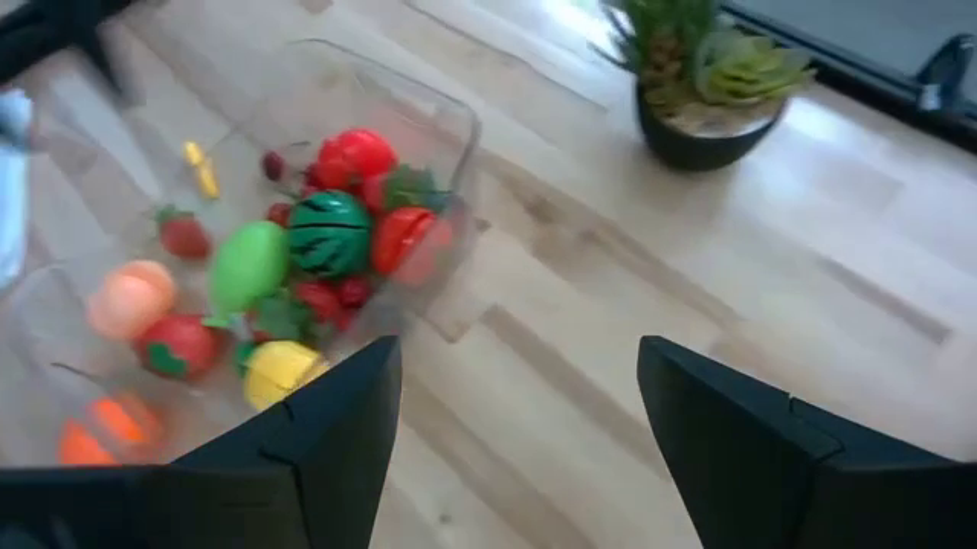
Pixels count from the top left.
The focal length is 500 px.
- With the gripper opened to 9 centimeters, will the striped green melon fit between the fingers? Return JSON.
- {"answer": true}
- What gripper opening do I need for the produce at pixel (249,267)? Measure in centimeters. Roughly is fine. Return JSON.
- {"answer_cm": 5}
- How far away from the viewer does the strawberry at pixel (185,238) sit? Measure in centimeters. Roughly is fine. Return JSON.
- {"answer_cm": 38}
